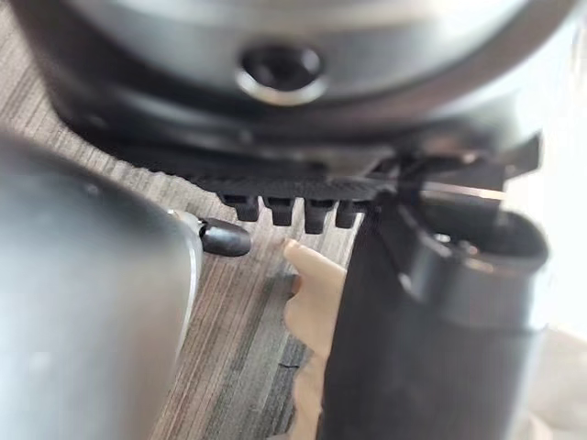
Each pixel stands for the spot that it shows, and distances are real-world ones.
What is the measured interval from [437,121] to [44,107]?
2.196 ft

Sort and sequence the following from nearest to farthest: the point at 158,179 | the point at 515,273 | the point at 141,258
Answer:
1. the point at 515,273
2. the point at 141,258
3. the point at 158,179

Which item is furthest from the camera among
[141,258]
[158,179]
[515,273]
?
[158,179]

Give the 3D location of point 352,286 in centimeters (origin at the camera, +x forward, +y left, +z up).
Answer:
(6.3, -1.1, -1.2)

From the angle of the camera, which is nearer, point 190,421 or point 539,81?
point 539,81

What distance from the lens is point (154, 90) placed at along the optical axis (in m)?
0.047

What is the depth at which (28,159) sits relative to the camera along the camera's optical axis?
81 mm

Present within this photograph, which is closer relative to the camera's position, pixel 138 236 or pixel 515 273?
pixel 515 273

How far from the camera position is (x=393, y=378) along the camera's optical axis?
0.052 meters

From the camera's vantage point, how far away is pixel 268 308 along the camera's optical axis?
613mm

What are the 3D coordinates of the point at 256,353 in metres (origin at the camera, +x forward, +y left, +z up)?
(0.610, 0.110, -0.263)

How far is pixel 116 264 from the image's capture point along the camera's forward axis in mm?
62

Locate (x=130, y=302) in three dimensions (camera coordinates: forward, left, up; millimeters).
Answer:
(64, 41, -16)

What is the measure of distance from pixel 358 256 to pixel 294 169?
2.5 centimetres

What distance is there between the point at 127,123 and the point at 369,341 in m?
0.064

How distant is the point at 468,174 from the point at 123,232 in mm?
79

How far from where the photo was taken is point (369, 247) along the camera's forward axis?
6.0 cm

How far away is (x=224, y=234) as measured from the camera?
532mm

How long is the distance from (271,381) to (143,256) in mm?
643

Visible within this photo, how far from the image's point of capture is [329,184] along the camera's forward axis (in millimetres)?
70

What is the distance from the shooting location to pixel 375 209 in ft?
0.200

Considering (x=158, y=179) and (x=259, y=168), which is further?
(x=158, y=179)

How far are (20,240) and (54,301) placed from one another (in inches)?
0.48
